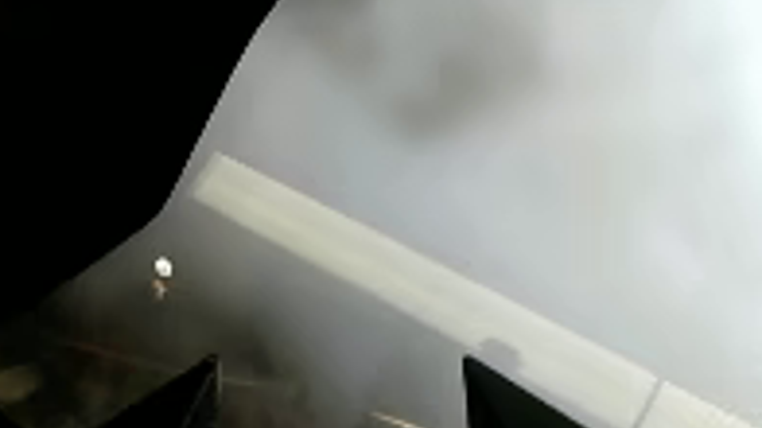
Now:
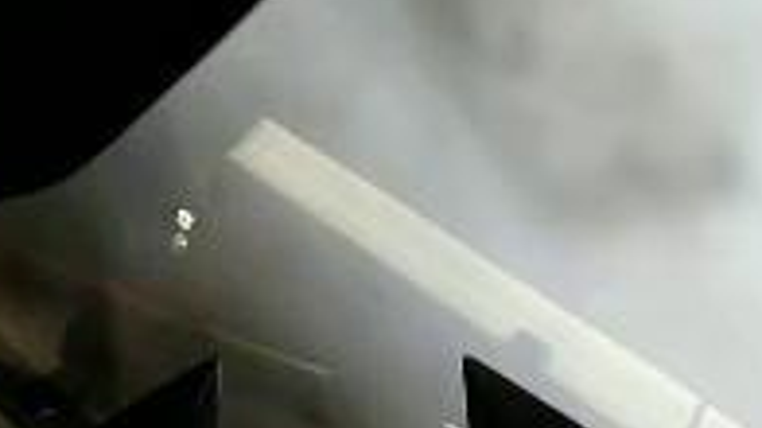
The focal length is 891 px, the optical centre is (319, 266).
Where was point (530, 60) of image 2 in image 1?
[400, 73]
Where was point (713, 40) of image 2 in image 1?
[549, 41]
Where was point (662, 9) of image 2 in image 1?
[504, 18]
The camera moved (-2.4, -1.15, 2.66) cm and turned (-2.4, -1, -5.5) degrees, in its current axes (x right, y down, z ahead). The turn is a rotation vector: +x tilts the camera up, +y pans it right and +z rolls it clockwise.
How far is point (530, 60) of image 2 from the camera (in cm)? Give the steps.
Same point in image 1: (400, 73)
Lens distortion: small
Corrected for the turn = (400, 73) rotated by (2.4, 1, 5.5) degrees = (437, 43)
Disparity in x = 437 - 530 = -93 px
Pixels from centre = 437 - 319 = 118 px
Depth = (focal length * move right - pixels from centre * move ahead) / disparity = (891 * (-2.4) - 118 * 2.66) / (-93) = (-2138.4 - 313.88) / (-93) = -2452.28 / (-93) = 26.4 cm
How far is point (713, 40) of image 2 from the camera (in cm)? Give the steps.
Same point in image 1: (549, 41)
Lens distortion: small
Corrected for the turn = (549, 41) rotated by (2.4, 1, 5.5) degrees = (591, 24)
Disparity in x = 591 - 713 = -122 px
Pixels from centre = 591 - 319 = 272 px
Depth = (focal length * move right - pixels from centre * move ahead) / disparity = (891 * (-2.4) - 272 * 2.66) / (-122) = (-2138.4 - 723.52) / (-122) = -2861.92 / (-122) = 23.5 cm
